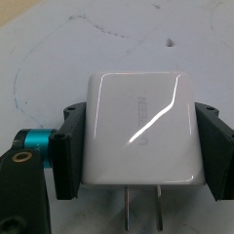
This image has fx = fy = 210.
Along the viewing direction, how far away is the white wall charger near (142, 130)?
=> Around 7.7 centimeters
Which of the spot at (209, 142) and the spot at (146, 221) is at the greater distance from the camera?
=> The spot at (146, 221)
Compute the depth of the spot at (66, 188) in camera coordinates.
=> Around 7.0 centimeters
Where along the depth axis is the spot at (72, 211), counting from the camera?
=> Around 10.0 centimeters
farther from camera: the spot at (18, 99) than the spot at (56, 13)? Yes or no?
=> No
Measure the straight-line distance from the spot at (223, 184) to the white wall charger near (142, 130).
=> Around 3.2 centimeters
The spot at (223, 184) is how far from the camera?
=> Around 6.8 centimeters
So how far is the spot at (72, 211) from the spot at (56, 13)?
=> Around 13.0 centimeters
